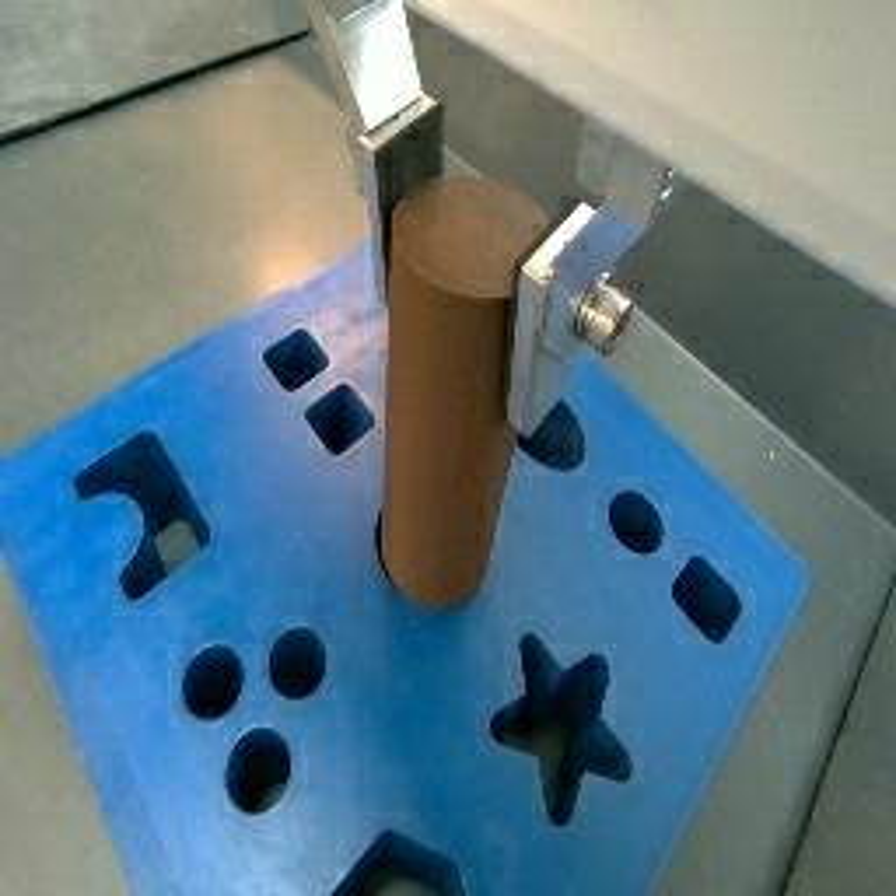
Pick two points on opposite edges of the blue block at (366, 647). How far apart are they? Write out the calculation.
True size ≈ 23.6 cm
Edge pixels: (101, 802), (691, 459)
Size in the image = √((691 − 101)² + (802 − 459)²) = 682 px
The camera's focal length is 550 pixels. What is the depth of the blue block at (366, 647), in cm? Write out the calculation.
Depth = focal length × true size / size in the image = 550 × 23.6 / 682 = 19.0 cm
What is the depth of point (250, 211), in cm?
37.2
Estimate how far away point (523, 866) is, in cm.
15.8
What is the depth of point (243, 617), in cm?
18.5
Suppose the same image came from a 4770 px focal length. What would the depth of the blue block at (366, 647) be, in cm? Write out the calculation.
Depth = focal length × true size / size in the image = 4770 × 23.6 / 682 = 165.1 cm
